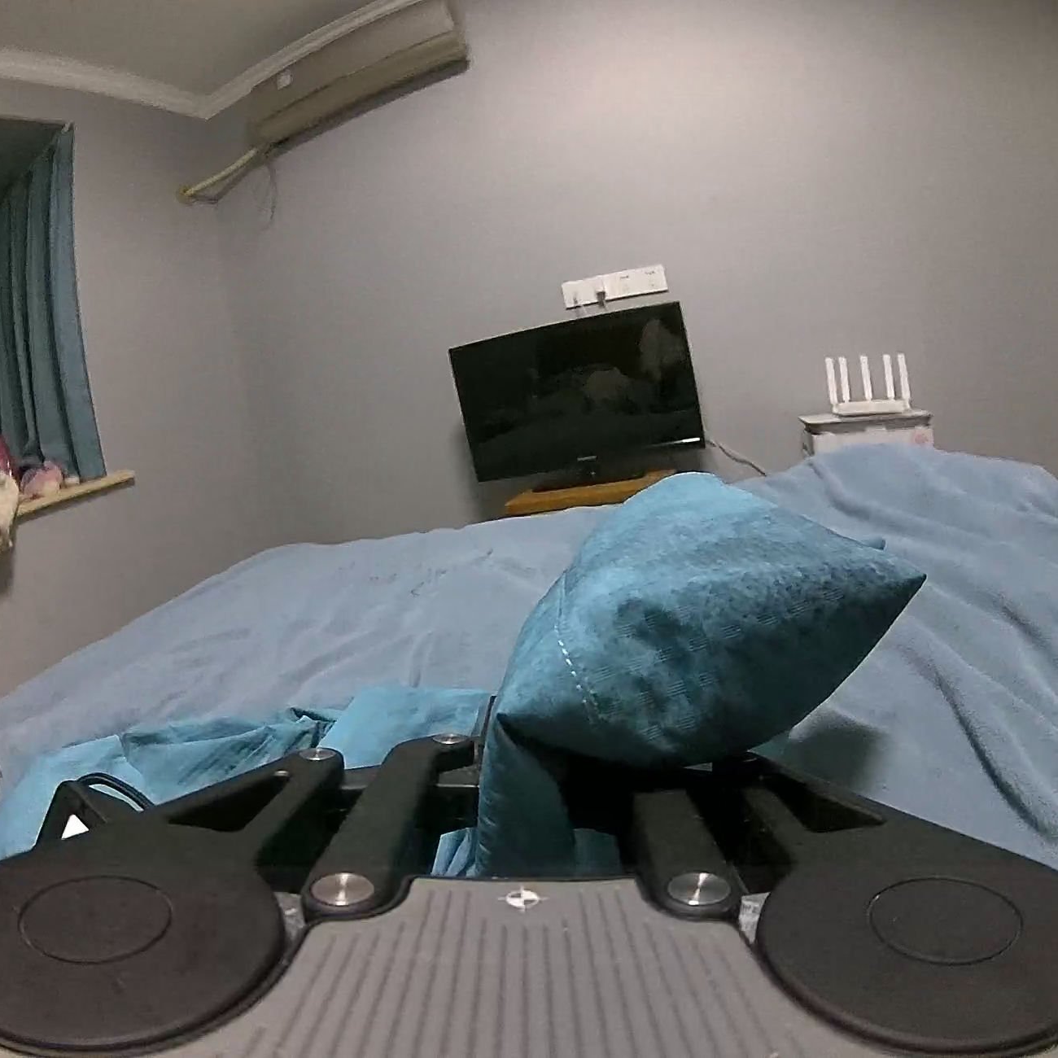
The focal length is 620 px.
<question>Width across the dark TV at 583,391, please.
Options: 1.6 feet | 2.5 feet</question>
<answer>1.6 feet</answer>
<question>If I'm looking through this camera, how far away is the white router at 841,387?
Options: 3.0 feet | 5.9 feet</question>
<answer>5.9 feet</answer>
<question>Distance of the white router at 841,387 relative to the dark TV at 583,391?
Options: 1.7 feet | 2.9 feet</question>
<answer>2.9 feet</answer>
